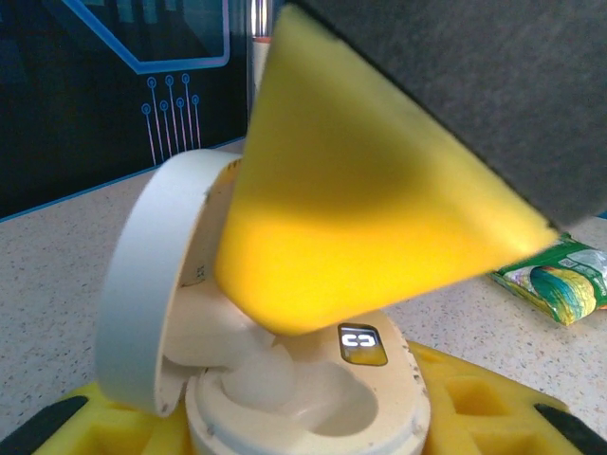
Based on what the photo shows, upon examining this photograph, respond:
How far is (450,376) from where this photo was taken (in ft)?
0.22

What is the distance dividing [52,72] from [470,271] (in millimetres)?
583

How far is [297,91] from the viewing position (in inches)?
1.39

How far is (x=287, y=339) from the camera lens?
0.07m

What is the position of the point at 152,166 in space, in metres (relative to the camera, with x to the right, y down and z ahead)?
(-0.265, -0.106, 0.644)

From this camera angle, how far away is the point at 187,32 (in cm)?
62.5

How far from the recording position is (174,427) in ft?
0.18

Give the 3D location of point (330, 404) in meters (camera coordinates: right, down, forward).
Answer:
(0.004, 0.027, 0.057)

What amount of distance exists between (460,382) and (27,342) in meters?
0.32

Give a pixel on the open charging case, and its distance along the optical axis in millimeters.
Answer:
(313,417), 55 millimeters

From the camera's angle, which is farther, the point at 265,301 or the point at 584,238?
the point at 584,238

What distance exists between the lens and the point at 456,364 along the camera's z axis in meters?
0.07

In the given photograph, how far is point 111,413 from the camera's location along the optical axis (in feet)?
0.19

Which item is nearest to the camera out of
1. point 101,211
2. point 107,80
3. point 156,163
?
point 101,211

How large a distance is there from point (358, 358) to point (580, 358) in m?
0.32

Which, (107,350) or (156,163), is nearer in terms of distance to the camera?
(107,350)

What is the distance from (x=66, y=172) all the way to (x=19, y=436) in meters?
0.56

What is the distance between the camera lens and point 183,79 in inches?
25.41
